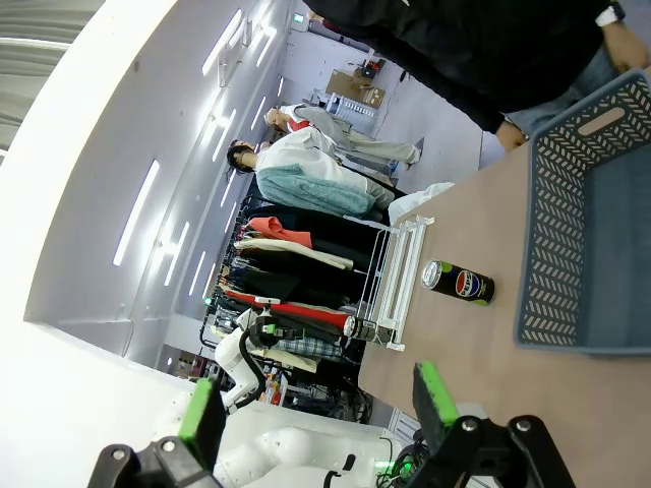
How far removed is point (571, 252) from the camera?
0.425m

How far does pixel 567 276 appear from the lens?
0.417 metres

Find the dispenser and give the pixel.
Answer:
(397, 276)

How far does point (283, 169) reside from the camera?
72.45 inches

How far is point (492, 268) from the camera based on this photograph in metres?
0.627

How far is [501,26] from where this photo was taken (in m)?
0.514

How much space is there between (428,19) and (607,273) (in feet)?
1.666

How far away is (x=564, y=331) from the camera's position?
0.401 m

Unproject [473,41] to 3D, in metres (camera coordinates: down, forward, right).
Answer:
(-0.387, 0.552, 0.277)

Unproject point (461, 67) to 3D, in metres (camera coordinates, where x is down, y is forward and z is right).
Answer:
(-0.358, 0.610, 0.269)

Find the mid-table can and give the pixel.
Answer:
(458, 282)

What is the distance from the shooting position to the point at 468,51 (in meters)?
0.572

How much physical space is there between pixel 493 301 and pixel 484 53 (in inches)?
17.82

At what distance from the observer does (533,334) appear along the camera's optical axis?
0.392 m
